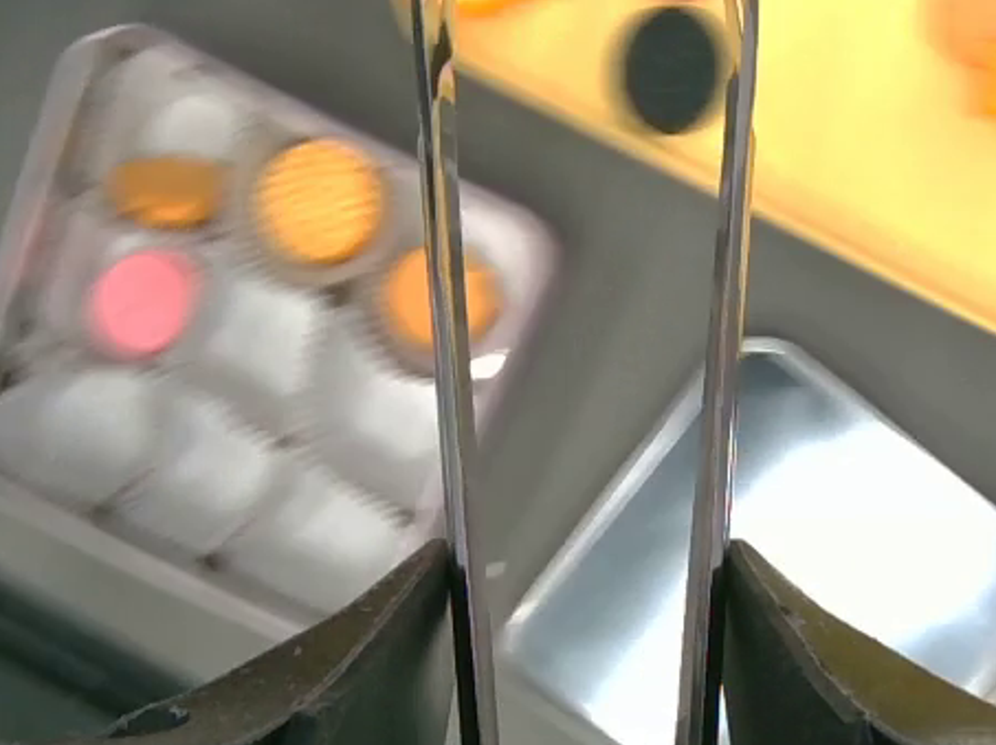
If the camera were level and pointing due north, would the orange cookie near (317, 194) be toward the east or west?
(A) east
(B) west
Answer: B
To centre the orange cookie, which direction would be counterproductive to pan, right or left?
(A) right
(B) left
Answer: A
